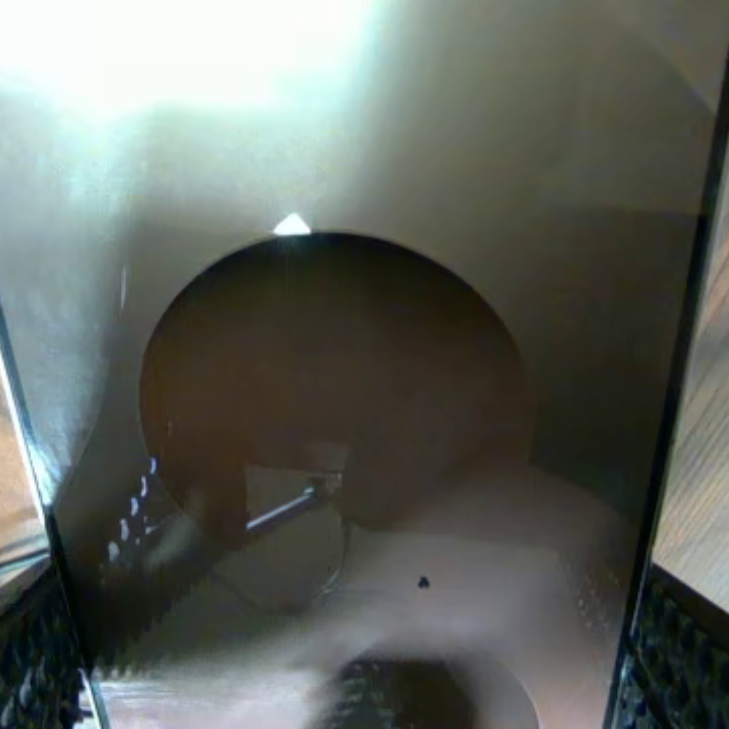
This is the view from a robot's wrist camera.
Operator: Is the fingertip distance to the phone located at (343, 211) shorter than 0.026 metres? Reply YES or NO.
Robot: NO
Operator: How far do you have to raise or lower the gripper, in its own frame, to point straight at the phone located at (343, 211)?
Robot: 0.055 metres up
